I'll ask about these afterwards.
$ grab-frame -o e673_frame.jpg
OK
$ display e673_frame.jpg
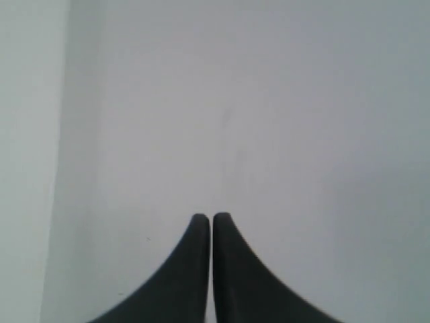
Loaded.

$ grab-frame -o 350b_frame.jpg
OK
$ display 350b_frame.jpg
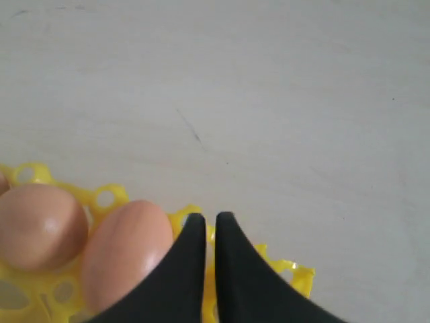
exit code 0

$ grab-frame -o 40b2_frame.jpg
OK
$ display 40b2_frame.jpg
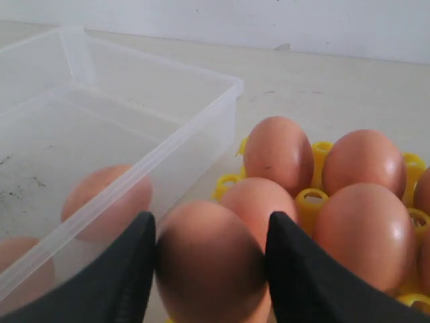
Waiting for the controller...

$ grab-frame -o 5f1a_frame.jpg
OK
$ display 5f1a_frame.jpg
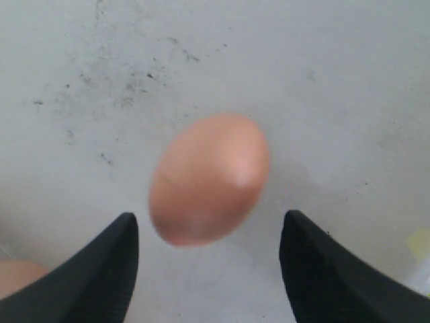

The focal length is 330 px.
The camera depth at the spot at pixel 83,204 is seventeen centimetres.
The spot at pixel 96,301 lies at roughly eight centimetres from the camera.
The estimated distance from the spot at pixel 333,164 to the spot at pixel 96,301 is eleven centimetres.
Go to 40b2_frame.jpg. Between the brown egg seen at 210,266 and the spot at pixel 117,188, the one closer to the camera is the brown egg seen at 210,266.
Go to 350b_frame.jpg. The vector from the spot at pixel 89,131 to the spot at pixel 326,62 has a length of twenty-one centimetres.
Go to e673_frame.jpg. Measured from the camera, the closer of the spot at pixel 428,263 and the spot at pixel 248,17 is the spot at pixel 428,263.
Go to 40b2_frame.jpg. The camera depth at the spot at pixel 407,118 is thirty-two centimetres.
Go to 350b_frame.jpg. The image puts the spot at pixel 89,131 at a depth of twenty-five centimetres.
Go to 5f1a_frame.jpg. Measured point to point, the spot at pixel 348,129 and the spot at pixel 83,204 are thirteen centimetres apart.
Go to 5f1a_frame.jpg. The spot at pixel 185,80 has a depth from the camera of sixteen centimetres.
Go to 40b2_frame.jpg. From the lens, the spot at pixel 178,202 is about twenty-four centimetres away.
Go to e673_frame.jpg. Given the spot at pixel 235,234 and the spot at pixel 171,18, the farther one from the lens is the spot at pixel 171,18.
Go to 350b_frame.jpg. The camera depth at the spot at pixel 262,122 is twenty-six centimetres.
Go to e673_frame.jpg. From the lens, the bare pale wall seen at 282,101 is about fifty-five centimetres away.
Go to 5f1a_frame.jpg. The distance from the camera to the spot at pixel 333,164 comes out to fifteen centimetres.
